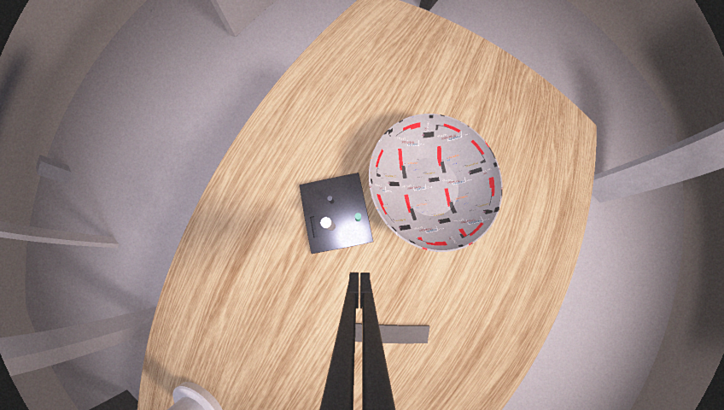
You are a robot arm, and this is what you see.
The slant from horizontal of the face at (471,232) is 50 degrees.
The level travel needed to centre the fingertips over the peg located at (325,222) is 5 cm.
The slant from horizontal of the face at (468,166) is 40 degrees.
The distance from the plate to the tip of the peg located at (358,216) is 3 cm.
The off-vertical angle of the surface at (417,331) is 90 degrees.
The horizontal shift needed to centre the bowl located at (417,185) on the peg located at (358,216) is 10 cm.
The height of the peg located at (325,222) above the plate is 5 cm.
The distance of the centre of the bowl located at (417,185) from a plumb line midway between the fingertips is 13 cm.
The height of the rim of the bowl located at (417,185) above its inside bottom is 4 cm.
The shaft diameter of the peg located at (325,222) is 1 cm.
